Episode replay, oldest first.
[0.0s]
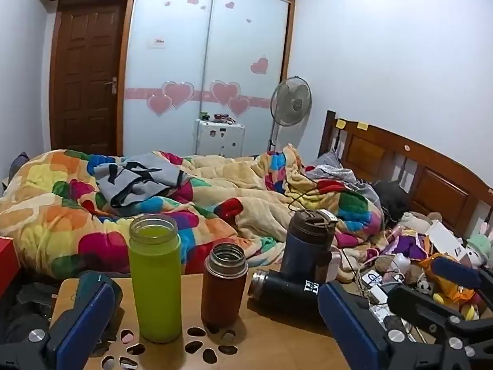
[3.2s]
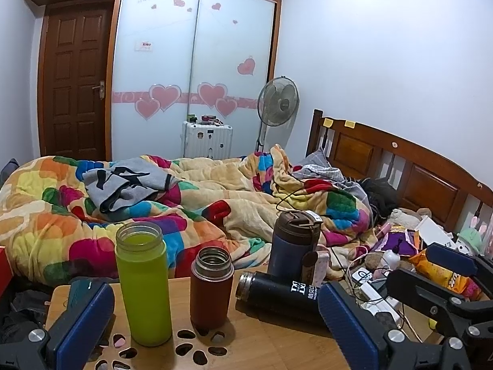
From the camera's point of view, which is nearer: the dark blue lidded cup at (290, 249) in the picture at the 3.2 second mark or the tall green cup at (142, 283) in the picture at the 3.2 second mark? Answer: the tall green cup
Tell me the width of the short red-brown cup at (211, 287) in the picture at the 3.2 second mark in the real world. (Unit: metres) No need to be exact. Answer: The short red-brown cup at (211, 287) in the picture at the 3.2 second mark: about 0.06 metres.
